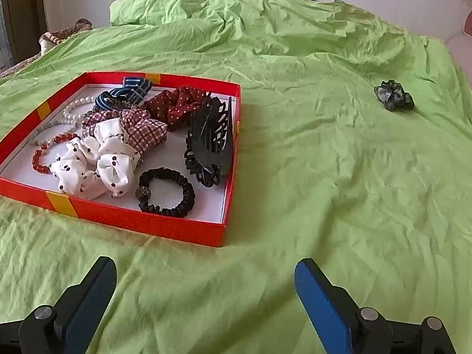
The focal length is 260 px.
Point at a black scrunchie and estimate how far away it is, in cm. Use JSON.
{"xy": [183, 208], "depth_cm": 21.7}
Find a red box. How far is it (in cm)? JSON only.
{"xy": [201, 232], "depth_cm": 18.9}
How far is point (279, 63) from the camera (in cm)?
50.1
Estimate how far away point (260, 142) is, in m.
0.306
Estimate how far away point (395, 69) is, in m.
0.485
